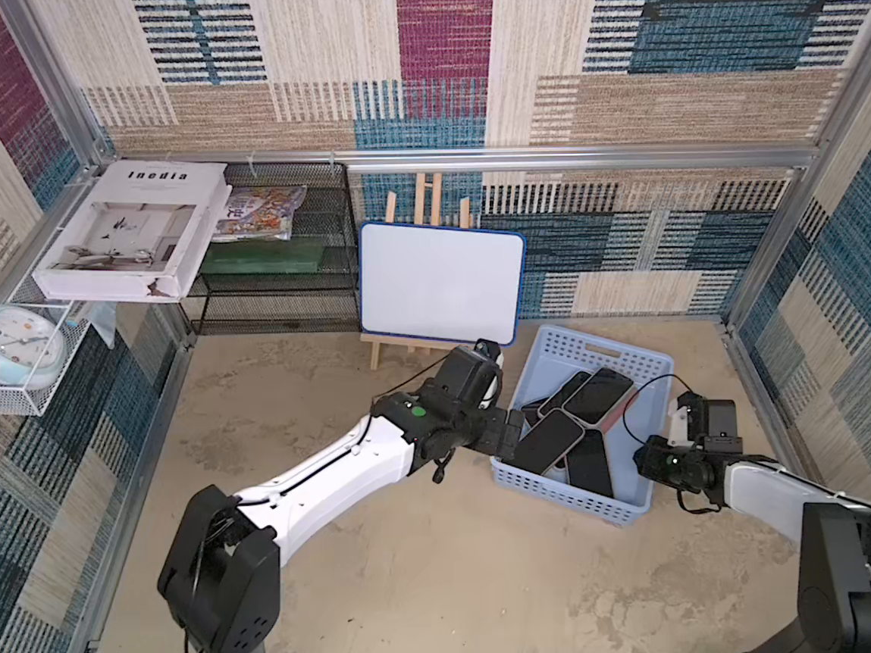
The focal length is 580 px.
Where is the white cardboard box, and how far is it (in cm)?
(143, 229), 76.6 cm
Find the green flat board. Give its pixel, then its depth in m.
(305, 255), 1.029 m
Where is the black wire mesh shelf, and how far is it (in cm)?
(306, 283), 117.0 cm
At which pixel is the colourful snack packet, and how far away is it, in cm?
(265, 214), 85.8 cm
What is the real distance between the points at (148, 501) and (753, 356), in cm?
120.7
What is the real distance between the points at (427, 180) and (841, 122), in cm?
66.3
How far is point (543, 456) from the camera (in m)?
1.011
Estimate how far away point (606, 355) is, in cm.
110.6
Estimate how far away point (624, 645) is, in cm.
82.8
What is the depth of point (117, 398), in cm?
101.9
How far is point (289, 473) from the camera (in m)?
0.524
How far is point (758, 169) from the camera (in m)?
1.005
